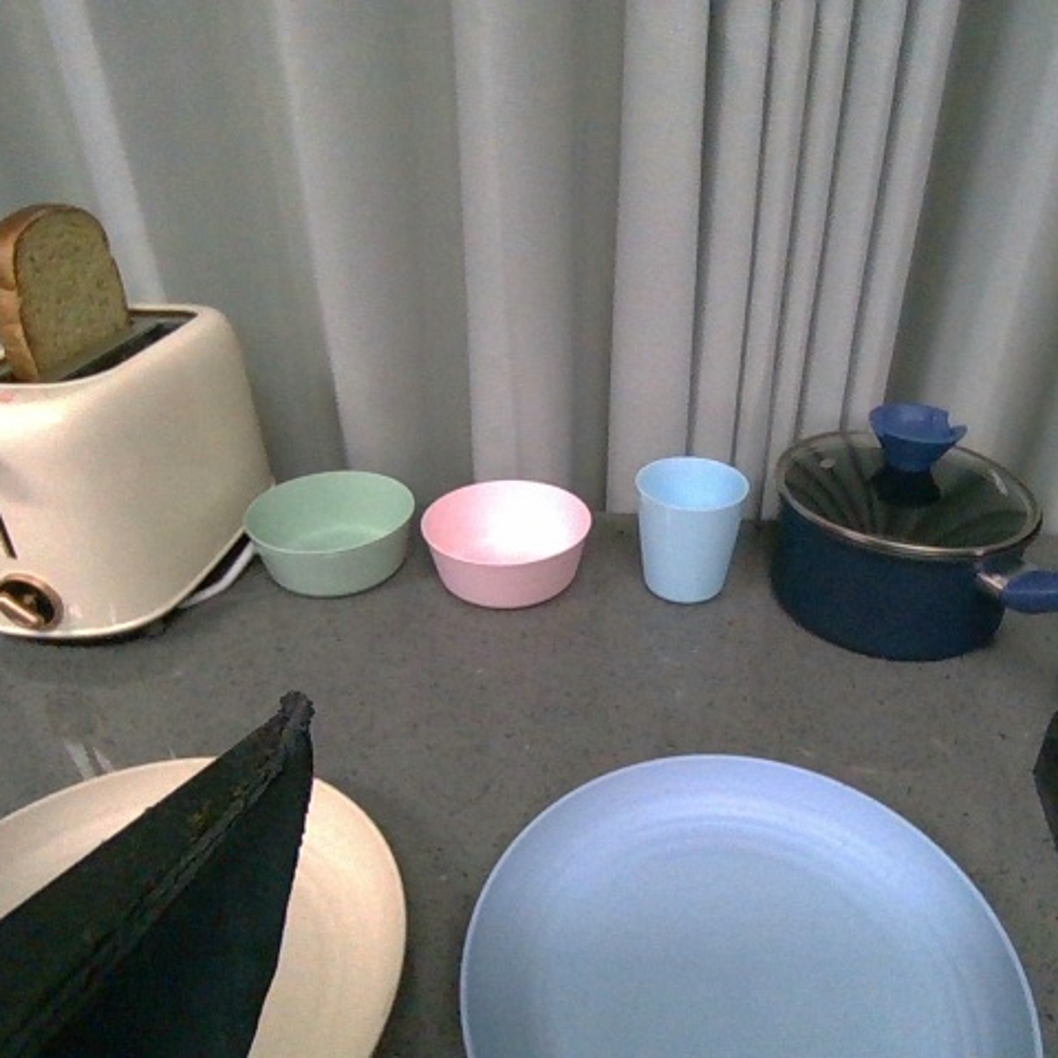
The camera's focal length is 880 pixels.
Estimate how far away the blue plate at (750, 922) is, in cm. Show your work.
Real span ≈ 21.6 cm
Opposite edges: (477, 905), (988, 905)
Apparent span = 988 − 477 = 511 px
Depth = focal length × real span / apparent span = 880 × 21.6 / 511 = 37.2 cm
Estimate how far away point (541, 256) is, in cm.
60.5
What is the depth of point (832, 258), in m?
0.594
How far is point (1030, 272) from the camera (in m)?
0.594
